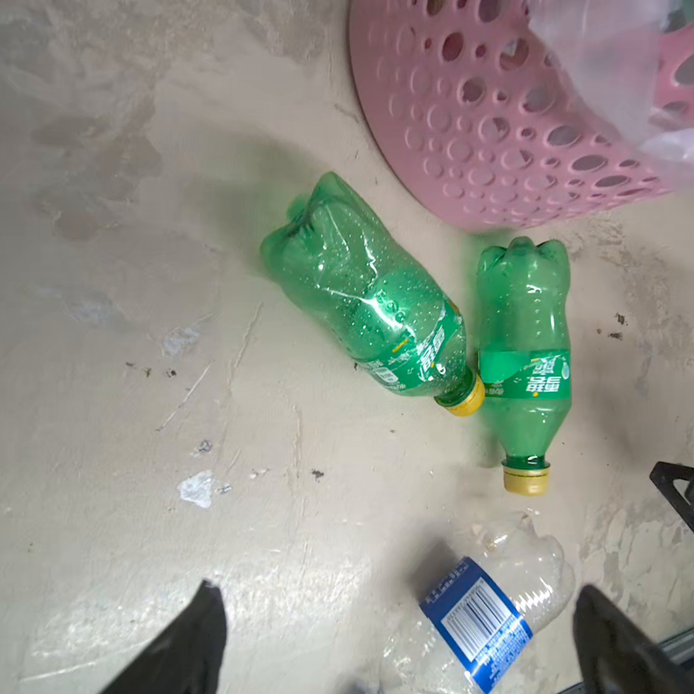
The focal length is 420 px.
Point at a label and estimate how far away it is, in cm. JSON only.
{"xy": [470, 610], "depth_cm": 23.9}
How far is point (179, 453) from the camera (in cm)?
21.1
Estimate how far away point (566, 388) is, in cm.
27.5
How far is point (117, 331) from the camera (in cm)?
19.9
